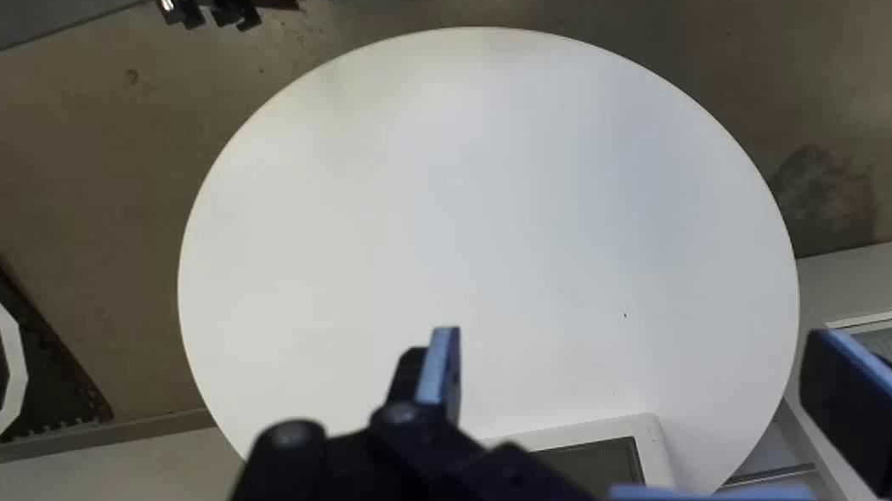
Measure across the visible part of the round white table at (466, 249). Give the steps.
Actual span: about 86.1 cm
Opposite edges: (186, 229), (796, 274)
Span in the image = sqrt((796 - 186)^2 + (274 - 229)^2) = 612 px
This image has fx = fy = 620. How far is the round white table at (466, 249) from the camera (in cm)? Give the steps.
Depth = focal length * actual span / span in the image = 620 * 86.1 / 612 = 87.2 cm
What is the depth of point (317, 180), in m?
0.840
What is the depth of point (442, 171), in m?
0.829
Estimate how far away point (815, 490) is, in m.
1.135
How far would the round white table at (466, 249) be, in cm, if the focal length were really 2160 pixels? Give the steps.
Depth = focal length * actual span / span in the image = 2160 * 86.1 / 612 = 303.9 cm
